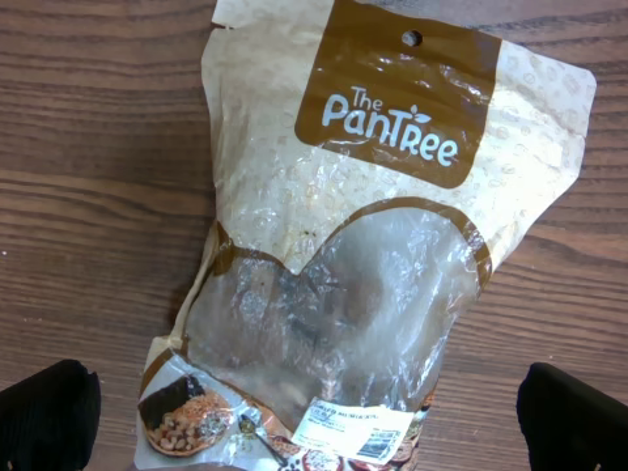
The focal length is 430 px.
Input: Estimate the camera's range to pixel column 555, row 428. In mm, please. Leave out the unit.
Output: 82
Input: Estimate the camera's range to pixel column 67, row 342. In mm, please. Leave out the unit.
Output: 219
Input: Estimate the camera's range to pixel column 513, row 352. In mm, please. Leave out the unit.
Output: 221
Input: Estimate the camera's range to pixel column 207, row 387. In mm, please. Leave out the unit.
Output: 201
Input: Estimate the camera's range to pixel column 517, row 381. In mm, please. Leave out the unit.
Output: 226
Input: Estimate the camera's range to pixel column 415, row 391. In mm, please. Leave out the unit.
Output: 191
